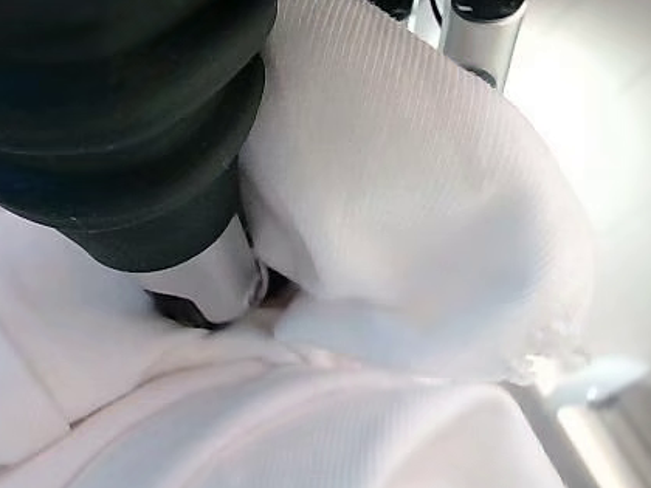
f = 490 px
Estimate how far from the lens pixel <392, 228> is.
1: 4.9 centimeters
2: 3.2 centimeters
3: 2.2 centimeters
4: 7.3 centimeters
4: 7.3 centimeters

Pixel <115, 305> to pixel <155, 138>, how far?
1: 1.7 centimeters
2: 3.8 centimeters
2: 3.8 centimeters

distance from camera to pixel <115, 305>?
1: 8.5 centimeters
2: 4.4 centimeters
1: 8.5 centimeters

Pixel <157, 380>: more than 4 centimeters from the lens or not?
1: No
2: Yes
2: Yes

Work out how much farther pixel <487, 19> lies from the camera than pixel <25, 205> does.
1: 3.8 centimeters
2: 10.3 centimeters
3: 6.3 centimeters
3: 6.3 centimeters

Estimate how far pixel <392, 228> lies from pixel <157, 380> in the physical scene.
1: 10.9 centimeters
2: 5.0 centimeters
2: 5.0 centimeters

